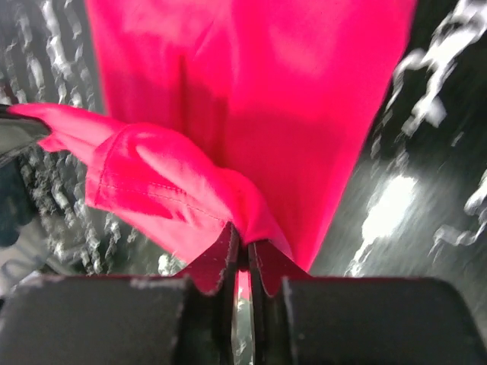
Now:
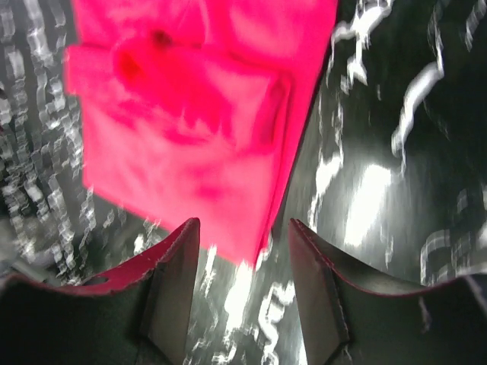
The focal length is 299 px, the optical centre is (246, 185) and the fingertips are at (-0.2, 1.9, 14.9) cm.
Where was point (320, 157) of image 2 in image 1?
[369, 207]
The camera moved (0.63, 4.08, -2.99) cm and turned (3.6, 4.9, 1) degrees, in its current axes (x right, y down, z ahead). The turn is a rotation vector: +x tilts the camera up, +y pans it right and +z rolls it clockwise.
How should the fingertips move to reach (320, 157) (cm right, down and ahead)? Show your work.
In image 1: (369, 207)
Lens distortion: small
With the camera's turn undone = (369, 207) rotated by (-3.6, -4.9, -1) degrees = (341, 223)
Parallax in y = 223 - 157 = 66 px
Pixels from centre = 223 - 185 = 38 px
Depth = (focal length * move down - pixels from centre * move ahead) / parallax = (299 * 4.08 - 38 * (-2.99)) / 66 = (1219.92 - (-113.62)) / 66 = 1333.54 / 66 = 20.2 cm
Right of the camera = (x - centre x) * depth / focal length = (320 - 246) * 20.2 / 299 = 5.0 cm
Down from the camera = (y - centre y) * depth / focal length = (157 - 185) * 20.2 / 299 = -1.9 cm
From the fingertips = (right, down, depth) - fingertips = (5.0, -1.9, 20.2) - (-0.2, 1.9, 14.9) = (5.2, -3.8, 5.3) cm
Would closing now pinch that exact spot? no
